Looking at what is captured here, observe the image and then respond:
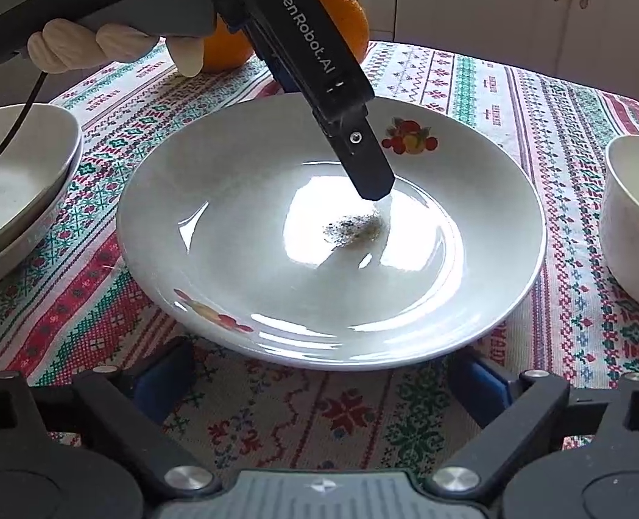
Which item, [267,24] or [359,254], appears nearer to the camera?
[267,24]

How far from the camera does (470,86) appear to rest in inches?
14.37

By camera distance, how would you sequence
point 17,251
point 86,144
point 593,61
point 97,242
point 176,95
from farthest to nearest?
point 593,61, point 176,95, point 86,144, point 97,242, point 17,251

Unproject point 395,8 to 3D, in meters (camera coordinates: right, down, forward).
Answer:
(0.166, -0.550, 0.877)

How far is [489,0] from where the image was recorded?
0.81 m

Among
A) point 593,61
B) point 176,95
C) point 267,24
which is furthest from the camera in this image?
point 593,61

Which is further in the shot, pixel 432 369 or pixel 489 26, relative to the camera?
pixel 489 26

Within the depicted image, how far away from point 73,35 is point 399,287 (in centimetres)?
17.8

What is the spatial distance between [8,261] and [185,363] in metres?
0.11

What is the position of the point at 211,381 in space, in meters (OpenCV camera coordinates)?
(-0.039, 0.044, 0.156)

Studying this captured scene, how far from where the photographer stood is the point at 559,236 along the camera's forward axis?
0.22 m

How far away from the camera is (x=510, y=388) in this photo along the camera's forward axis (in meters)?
0.10

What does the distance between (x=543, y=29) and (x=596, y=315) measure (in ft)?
2.96

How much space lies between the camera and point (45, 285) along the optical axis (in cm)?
18.6

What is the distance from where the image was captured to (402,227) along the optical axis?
0.19 meters

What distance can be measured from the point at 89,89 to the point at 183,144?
9.20 inches

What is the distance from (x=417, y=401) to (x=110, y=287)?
0.14m

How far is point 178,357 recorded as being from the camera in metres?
0.12

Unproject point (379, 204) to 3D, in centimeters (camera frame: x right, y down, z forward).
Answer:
(2.7, -2.5, 20.3)

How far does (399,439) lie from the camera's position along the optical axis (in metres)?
0.14

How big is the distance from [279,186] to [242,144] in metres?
0.03

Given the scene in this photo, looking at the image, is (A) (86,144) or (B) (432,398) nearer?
(B) (432,398)

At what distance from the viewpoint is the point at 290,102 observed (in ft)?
0.71
